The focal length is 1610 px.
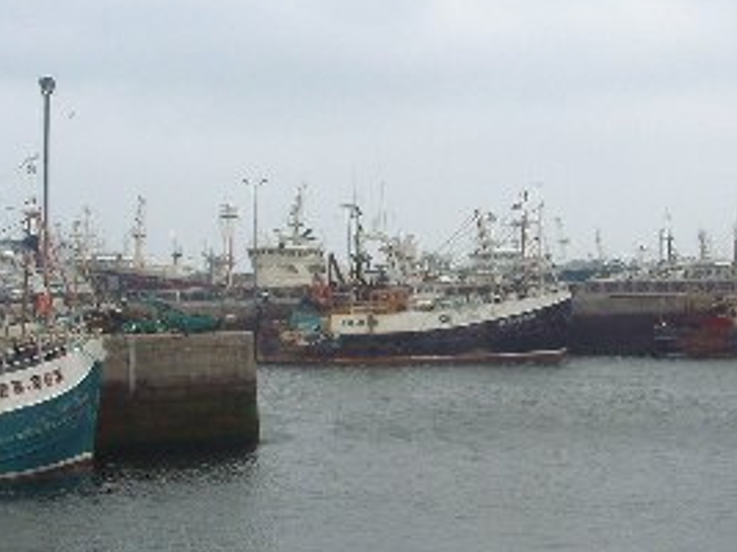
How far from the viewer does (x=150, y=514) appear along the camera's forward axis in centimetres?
3870

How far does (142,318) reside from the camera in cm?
6508

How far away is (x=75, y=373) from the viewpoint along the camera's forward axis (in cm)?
4753

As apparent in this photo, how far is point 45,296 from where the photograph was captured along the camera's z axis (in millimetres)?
56067

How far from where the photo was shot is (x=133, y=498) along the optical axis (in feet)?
137

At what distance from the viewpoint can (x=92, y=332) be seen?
5596cm

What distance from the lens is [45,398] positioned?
46.1 meters

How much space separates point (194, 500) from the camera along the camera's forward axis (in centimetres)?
4128

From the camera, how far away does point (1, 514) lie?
39.0 m
